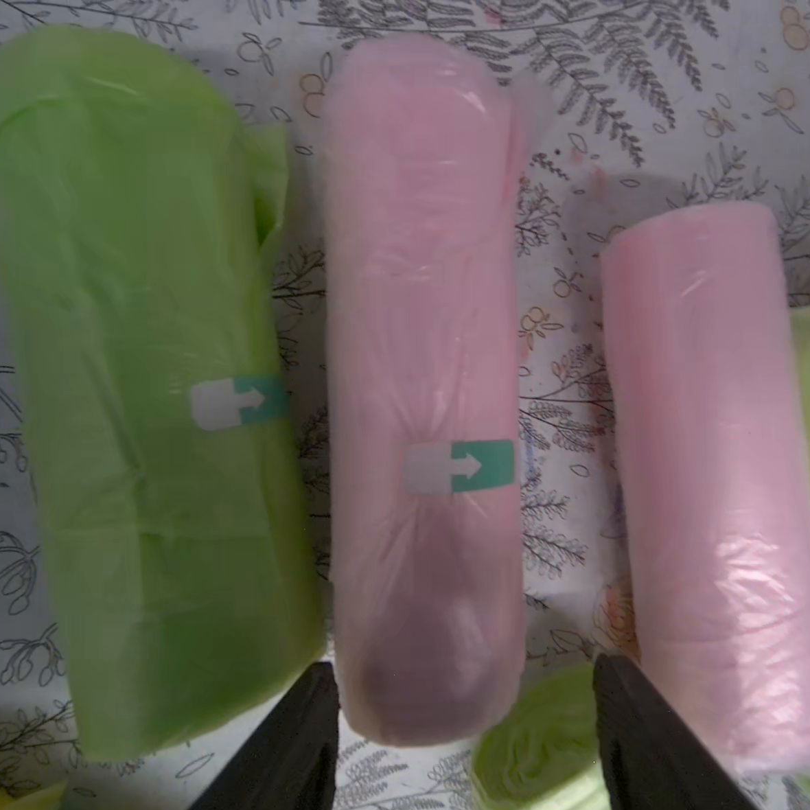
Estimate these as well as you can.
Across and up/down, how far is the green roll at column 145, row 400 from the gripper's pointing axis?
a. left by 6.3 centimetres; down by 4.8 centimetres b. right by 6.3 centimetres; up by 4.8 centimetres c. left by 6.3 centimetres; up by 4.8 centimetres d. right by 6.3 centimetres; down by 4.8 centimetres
c.
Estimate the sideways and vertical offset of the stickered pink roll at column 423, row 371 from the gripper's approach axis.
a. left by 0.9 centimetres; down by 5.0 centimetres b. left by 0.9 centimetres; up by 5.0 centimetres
b.
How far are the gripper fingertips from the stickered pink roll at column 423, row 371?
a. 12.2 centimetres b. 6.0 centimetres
b.
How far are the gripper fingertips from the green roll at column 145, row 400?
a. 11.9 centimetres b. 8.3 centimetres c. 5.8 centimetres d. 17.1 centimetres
b.
